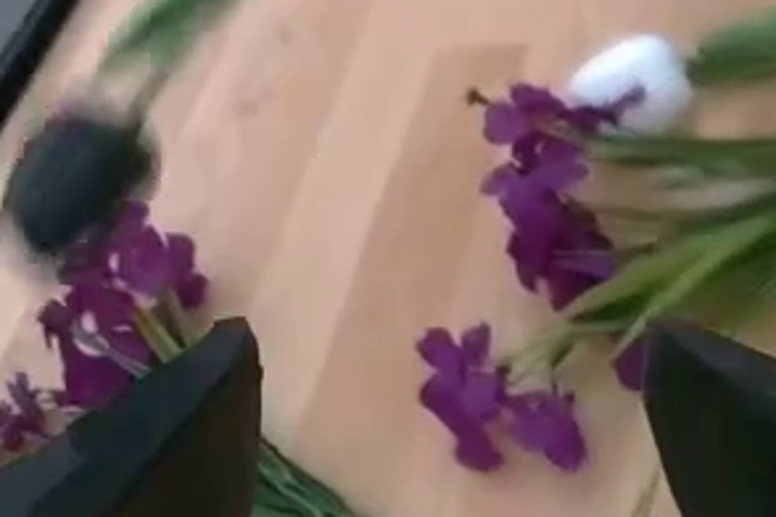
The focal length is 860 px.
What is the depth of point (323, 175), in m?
0.400
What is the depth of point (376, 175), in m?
0.386
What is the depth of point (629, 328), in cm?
27.1
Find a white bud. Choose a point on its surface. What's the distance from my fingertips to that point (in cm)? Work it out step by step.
Where the fingertips would meet: pixel (448, 368), depth ≈ 11.0 cm
White bud: pixel (634, 67), depth ≈ 31.6 cm
Ahead = object depth − fingertip depth = 31.6 − 11.0 = 20.6 cm
Right of the fingertips ≈ 8.8 cm
Down from the fingertips ≈ -7.5 cm
Straight-line distance = √(ahead² + right² + down²) = √(20.6² + 8.8² + (-7.5)²) = 23.6 cm
